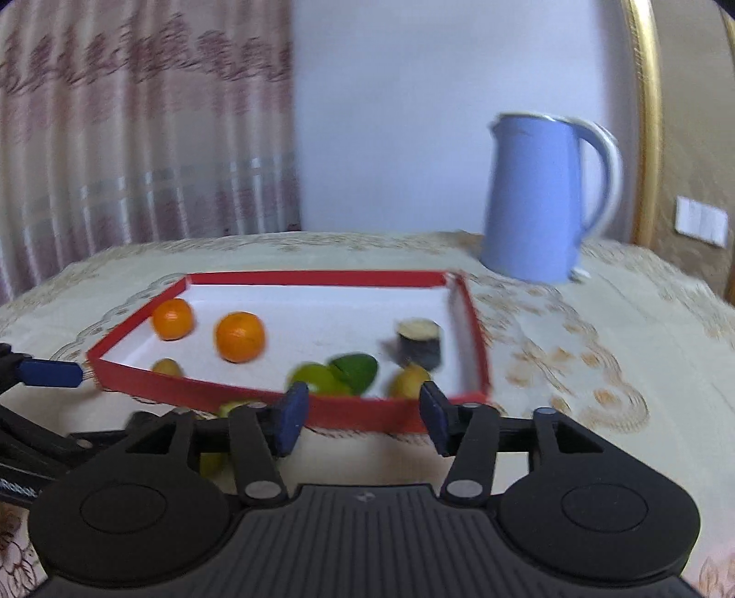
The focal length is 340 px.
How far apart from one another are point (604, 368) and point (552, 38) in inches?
38.50

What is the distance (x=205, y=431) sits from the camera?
8.4 centimetres

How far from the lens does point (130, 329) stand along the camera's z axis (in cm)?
27.6

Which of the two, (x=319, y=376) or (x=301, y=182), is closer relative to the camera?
(x=319, y=376)

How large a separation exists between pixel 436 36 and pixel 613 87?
0.572 m

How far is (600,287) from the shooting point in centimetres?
39.9

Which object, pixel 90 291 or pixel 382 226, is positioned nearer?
pixel 90 291

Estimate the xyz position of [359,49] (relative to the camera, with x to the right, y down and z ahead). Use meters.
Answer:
(-0.016, -0.910, 0.974)

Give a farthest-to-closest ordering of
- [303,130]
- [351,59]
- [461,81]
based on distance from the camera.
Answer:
[303,130], [351,59], [461,81]

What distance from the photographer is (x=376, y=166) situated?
1144 millimetres

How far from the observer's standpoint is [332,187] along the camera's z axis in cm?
126.6

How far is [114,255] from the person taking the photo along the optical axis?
0.625m

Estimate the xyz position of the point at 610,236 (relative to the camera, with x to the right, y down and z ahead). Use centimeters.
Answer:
(71.0, -19.9, 79.1)

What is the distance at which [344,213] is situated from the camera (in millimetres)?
1285

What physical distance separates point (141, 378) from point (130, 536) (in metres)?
0.213

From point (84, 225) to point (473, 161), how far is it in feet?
3.967

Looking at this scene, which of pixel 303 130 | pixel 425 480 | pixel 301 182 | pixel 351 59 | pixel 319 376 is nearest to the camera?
pixel 425 480

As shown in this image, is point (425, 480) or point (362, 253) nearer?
point (425, 480)

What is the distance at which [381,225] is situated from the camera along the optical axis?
1.227m

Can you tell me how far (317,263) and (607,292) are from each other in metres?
0.421

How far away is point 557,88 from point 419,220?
2.135 feet

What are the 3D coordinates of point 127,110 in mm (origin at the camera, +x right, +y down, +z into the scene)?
(-700, -580, 715)

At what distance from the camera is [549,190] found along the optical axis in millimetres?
380
